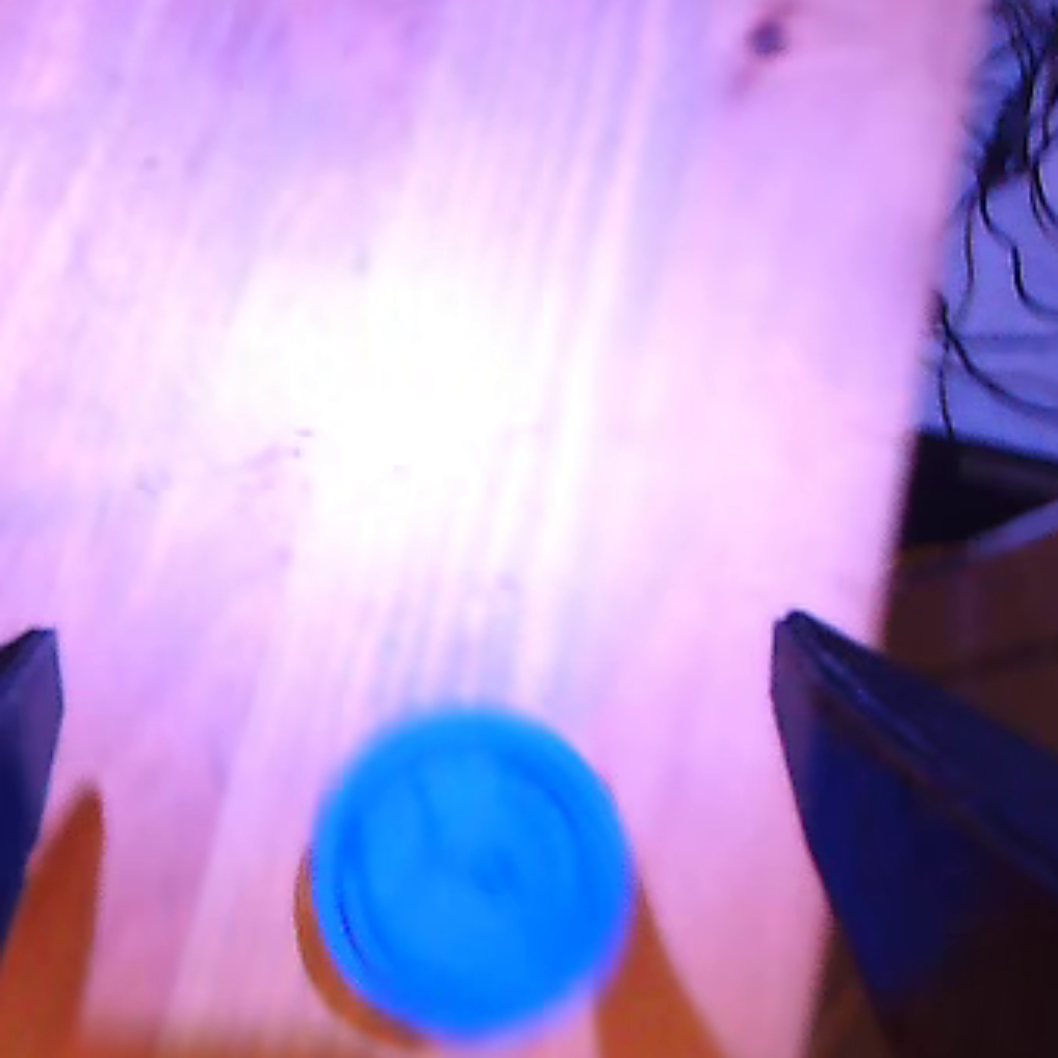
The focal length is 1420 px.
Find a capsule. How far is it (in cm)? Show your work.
Location: (469, 872)
Endpoints: (318, 917), (622, 826)
Apparent span = sqrt((622 - 318)**2 + (917 - 826)**2) = 317 px
True span ~ 3.6 cm
Distance = focal length * true span / apparent span = 1420 * 3.6 / 317 = 16.1 cm
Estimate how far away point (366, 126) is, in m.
0.223
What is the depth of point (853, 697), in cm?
11.1
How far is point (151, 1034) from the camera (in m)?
0.191
